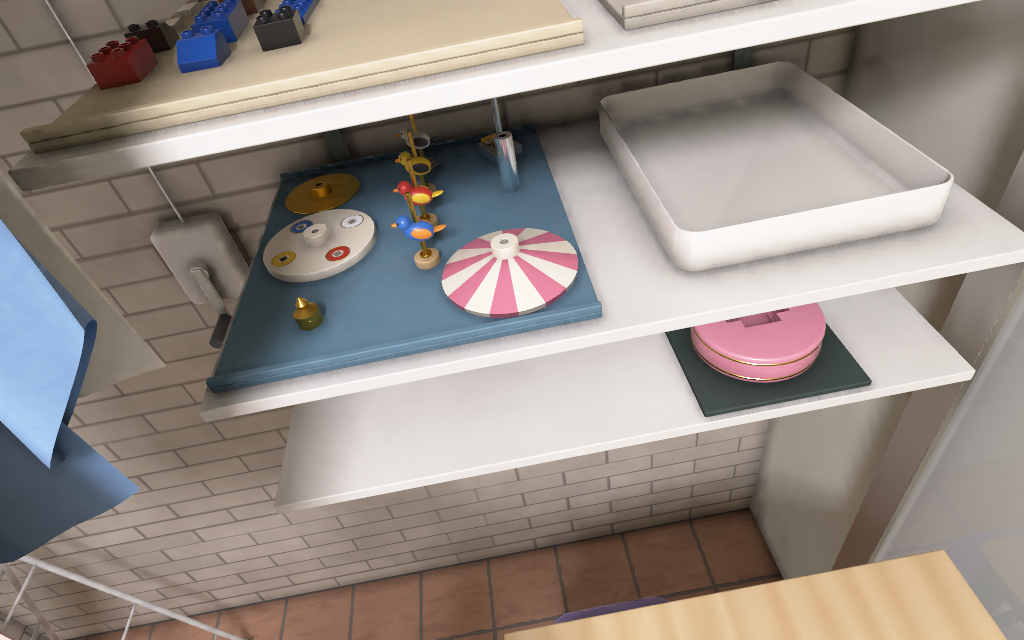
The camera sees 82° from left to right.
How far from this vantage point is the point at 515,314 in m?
0.572

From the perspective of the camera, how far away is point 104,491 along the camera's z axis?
37.8 centimetres

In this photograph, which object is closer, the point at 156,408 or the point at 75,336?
the point at 75,336

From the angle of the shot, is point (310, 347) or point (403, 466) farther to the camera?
point (403, 466)

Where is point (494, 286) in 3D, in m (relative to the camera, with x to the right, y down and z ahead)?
(-0.017, -0.033, 0.587)

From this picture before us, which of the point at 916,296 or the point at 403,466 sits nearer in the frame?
the point at 403,466

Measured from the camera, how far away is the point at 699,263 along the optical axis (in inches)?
22.93

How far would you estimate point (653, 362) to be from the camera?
29.18 inches

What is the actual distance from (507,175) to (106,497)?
52.2 cm

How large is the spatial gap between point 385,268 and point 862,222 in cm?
49.0

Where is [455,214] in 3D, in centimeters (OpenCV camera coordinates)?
(-6.9, -12.9, 72.9)

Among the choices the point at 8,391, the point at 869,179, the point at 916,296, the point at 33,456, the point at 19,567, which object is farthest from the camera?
the point at 19,567

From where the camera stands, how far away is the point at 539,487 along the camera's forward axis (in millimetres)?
1532

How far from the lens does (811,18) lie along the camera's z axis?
1.271ft

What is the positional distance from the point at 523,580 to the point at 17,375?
158.7 cm

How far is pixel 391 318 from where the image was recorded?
0.600m

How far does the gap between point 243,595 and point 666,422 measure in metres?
1.558

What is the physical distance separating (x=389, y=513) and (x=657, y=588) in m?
0.748

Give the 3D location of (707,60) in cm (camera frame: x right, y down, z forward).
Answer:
(28.3, -37.5, 86.1)

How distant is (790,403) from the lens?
666mm

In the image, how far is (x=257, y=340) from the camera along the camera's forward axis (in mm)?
607

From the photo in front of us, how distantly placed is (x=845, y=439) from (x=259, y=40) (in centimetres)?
113.7

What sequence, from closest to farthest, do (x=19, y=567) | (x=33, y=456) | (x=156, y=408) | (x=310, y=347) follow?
(x=33, y=456) → (x=310, y=347) → (x=156, y=408) → (x=19, y=567)
